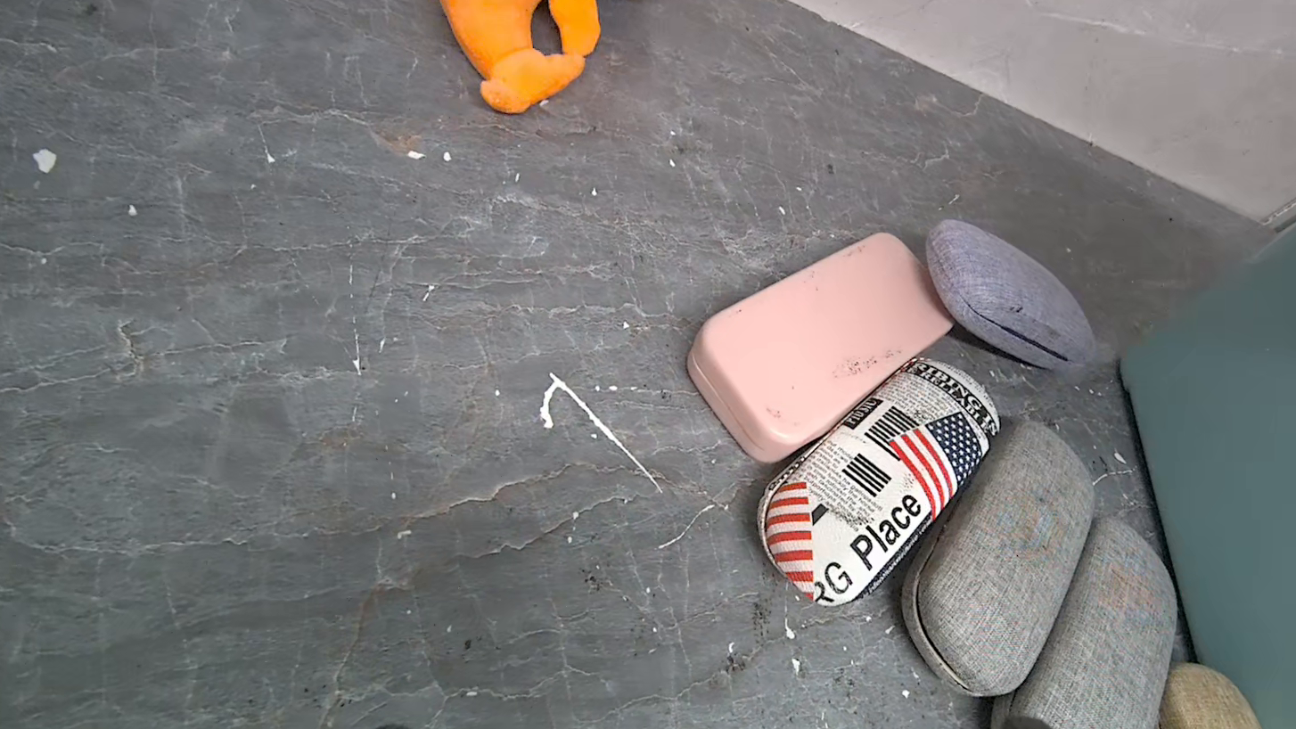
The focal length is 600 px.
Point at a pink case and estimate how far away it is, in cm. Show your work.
Position in the image: (797, 352)
Opposite edges: (783, 280), (855, 404)
Size in pixels = sqrt((855 - 783)**2 + (404 - 280)**2) = 143 px
Actual size ~ 6.9 cm
Distance = focal length * actual size / size in pixels = 600 * 6.9 / 143 = 29.0 cm
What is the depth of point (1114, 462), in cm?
39.2
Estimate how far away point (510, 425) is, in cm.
25.3
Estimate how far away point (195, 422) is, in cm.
21.1
